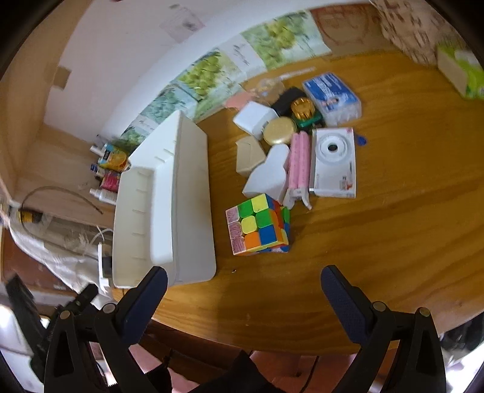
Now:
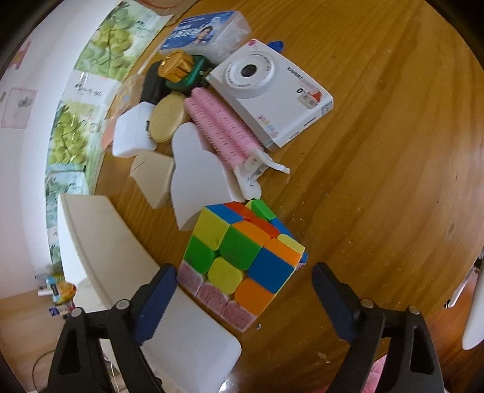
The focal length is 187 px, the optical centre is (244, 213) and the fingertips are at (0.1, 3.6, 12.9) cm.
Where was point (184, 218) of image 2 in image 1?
[249, 189]
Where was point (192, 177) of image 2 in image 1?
[268, 175]
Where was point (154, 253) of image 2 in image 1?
[213, 191]
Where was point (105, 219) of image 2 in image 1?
[199, 150]
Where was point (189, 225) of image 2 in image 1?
[250, 194]
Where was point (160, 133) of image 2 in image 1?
[268, 136]
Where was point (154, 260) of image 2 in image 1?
[210, 193]
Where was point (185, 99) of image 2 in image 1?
[294, 132]
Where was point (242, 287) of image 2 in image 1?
[252, 234]
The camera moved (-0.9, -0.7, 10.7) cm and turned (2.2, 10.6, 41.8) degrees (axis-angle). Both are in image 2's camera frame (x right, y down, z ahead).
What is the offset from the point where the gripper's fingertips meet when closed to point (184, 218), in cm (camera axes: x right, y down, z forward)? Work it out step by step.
Match in image 1: (249, 189)
Lens distortion: too large to triangulate
Depth by eye ≈ 14.1 cm
Right of the camera ≈ -4.8 cm
Down from the camera ≈ 0.4 cm
From the fingertips = (right, down, depth) − fingertips = (-4.8, 0.4, 14.1) − (0.1, 3.6, 12.9) = (-4.9, -3.2, 1.2) cm
Would closing now pinch that exact spot? no
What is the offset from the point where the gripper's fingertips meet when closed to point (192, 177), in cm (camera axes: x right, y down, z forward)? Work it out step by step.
Match in image 1: (268, 175)
Lens distortion: too large to triangulate
Depth by eye ≈ 13.5 cm
Right of the camera ≈ -3.9 cm
Down from the camera ≈ -2.7 cm
From the fingertips = (right, down, depth) − fingertips = (-3.9, -2.7, 13.5) − (0.1, 3.6, 12.9) = (-4.0, -6.3, 0.6) cm
Would closing now pinch that exact spot? no
